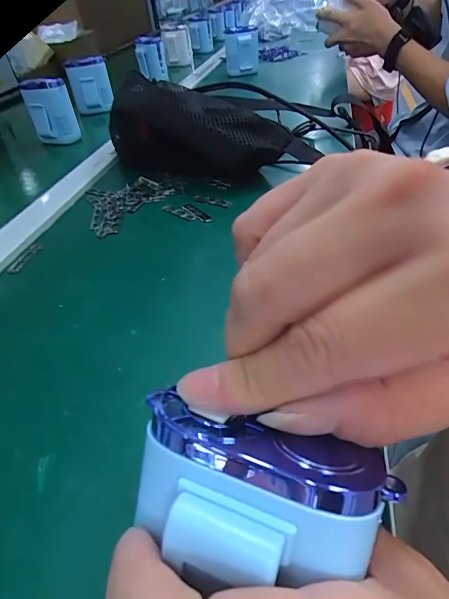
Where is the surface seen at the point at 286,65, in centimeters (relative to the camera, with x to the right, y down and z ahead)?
(15.3, -57.9, 94.0)

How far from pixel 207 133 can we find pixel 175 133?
1.54 inches

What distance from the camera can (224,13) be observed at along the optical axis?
119.4 cm

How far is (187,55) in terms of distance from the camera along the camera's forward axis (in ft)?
3.23

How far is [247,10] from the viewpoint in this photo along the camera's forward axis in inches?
50.38

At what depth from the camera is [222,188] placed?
0.40 metres

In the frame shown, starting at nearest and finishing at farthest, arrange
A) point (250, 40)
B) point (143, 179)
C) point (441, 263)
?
point (441, 263) → point (143, 179) → point (250, 40)

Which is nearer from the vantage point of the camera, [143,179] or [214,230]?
[214,230]

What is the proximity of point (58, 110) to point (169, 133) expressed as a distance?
25.9 cm

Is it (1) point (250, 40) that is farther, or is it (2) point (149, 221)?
(1) point (250, 40)

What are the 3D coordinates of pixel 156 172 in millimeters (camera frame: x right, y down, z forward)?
(-78, -147, 437)

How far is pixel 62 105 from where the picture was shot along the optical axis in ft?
1.80

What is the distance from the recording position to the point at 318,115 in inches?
19.81

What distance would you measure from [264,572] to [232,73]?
89.7 cm

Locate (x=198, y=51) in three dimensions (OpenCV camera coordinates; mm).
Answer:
(-76, -725, 1112)

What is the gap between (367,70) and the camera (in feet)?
4.98

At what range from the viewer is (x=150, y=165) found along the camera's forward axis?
17.00 inches

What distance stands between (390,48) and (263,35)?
62.1 centimetres

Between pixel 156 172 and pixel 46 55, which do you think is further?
pixel 46 55

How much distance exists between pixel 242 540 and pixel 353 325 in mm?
56

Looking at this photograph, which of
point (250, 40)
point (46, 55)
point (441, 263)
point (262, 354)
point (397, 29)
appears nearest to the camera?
point (441, 263)

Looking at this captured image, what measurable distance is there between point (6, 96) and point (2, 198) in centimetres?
21.1

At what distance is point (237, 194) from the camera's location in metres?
0.39
